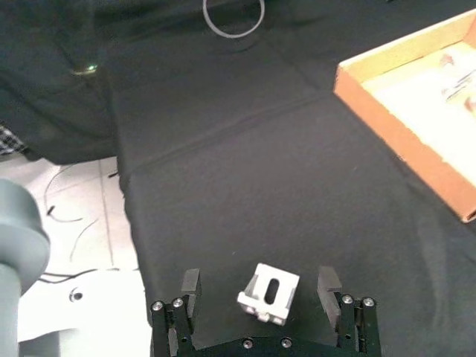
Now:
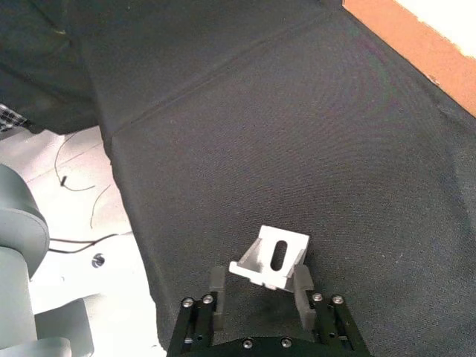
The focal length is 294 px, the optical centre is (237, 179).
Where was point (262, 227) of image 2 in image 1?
[259, 264]
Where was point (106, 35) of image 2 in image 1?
[135, 88]
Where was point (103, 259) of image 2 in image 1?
[80, 295]
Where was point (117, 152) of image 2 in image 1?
[134, 187]
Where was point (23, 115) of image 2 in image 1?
[25, 142]
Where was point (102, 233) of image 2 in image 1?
[81, 268]
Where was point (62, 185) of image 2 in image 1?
[49, 214]
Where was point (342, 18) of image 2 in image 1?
[333, 100]
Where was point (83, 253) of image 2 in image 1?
[61, 285]
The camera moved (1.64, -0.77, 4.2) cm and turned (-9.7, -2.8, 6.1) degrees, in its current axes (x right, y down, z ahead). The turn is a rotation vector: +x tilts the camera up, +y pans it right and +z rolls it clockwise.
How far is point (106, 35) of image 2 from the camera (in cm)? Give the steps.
In image 1: (135, 88)
Lens distortion: small
Without the rotation = (135, 88) rotated by (9.7, 2.8, -6.1) degrees = (132, 44)
Parallax in x = 132 - 106 = 26 px
Pixels from centre = 132 - 237 = -105 px
Depth = (focal length * move right - pixels from centre * move ahead) / parallax = (294 * 1.64 - (-105) * 4.2) / 26 = (482.16 - (-441)) / 26 = 923.16 / 26 = 35.5 cm
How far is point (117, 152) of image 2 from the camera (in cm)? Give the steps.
In image 1: (134, 187)
Lens distortion: small
Without the rotation = (134, 187) rotated by (9.7, 2.8, -6.1) degrees = (148, 147)
Parallax in x = 148 - 117 = 31 px
Pixels from centre = 148 - 237 = -89 px
Depth = (focal length * move right - pixels from centre * move ahead) / parallax = (294 * 1.64 - (-89) * 4.2) / 31 = (482.16 - (-373.8)) / 31 = 855.96 / 31 = 27.6 cm
